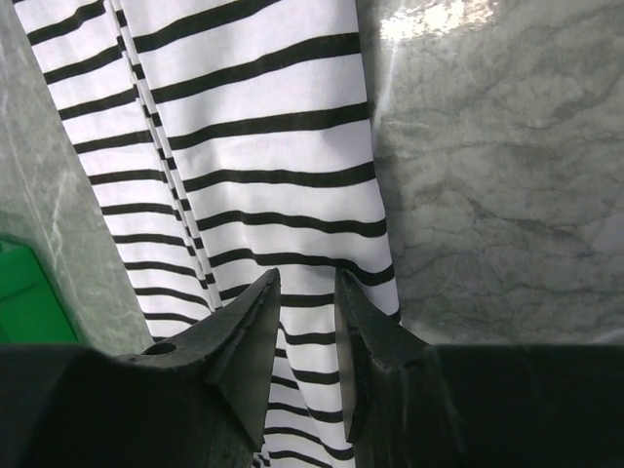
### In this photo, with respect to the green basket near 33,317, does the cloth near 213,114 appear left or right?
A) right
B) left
A

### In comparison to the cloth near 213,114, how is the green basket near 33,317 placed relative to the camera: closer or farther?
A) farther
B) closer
A

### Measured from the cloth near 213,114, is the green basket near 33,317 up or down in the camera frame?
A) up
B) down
B

